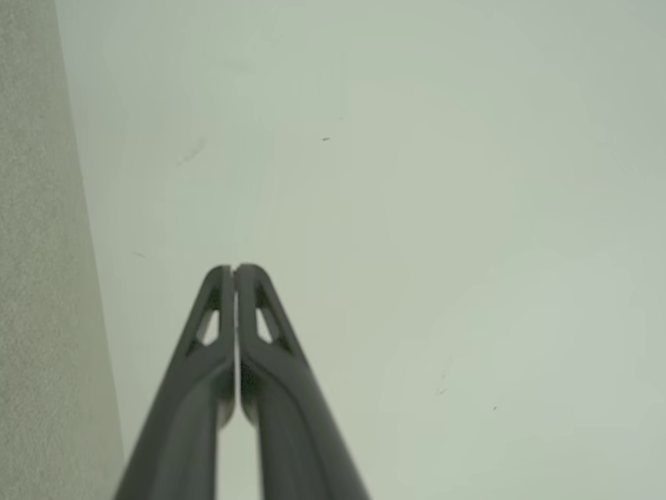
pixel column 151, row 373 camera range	674 mm
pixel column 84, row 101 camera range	488 mm
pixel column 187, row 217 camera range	577 mm
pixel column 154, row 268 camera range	611 mm
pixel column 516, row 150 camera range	544 mm
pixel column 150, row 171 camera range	545 mm
